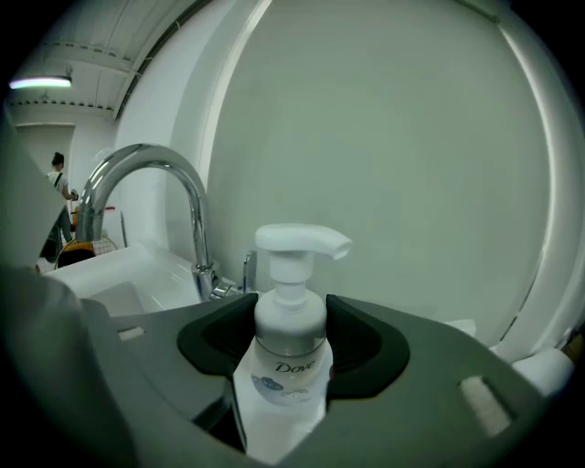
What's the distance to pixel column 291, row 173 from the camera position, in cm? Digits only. 31.9
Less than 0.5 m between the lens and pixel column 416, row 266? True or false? true
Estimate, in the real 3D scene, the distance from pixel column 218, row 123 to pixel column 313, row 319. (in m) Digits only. 0.567
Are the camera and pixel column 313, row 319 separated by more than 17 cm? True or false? false
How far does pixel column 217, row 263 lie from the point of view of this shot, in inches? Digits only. 7.5
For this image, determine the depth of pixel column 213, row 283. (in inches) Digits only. 6.9
